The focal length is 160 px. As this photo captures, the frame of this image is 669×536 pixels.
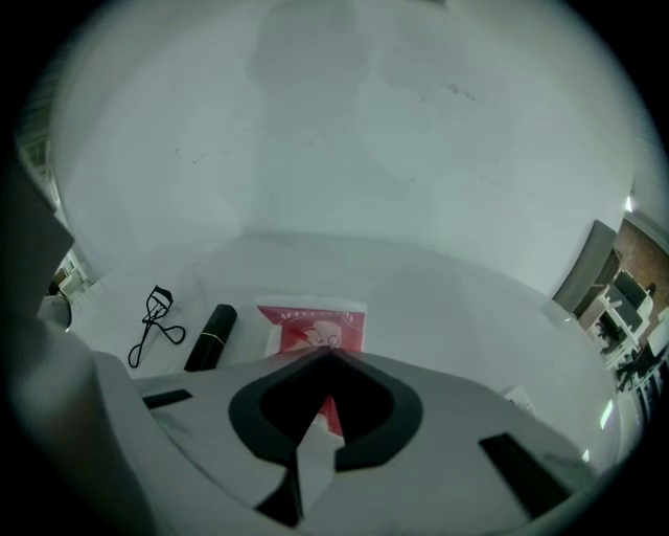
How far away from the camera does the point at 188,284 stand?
0.19m

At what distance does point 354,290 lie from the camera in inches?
7.71

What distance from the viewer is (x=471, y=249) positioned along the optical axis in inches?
11.21

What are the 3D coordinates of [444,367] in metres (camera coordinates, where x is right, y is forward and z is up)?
(0.105, 0.116, -0.095)

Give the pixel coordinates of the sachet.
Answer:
[313, 324]

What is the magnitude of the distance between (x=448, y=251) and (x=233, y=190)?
46.8 cm

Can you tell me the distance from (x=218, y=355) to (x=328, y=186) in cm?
28.7

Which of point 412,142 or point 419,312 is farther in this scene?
point 412,142

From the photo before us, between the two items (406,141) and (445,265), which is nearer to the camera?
(406,141)

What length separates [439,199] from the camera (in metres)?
0.25

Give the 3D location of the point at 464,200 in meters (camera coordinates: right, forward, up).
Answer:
(0.258, 0.245, 0.132)

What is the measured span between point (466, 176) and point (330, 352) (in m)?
0.37

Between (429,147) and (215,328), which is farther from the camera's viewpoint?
(429,147)

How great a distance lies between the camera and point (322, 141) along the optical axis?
223 millimetres

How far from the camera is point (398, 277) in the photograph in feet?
0.72

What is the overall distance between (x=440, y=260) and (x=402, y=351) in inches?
8.40

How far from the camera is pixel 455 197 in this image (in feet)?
0.81

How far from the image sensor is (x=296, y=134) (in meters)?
0.22
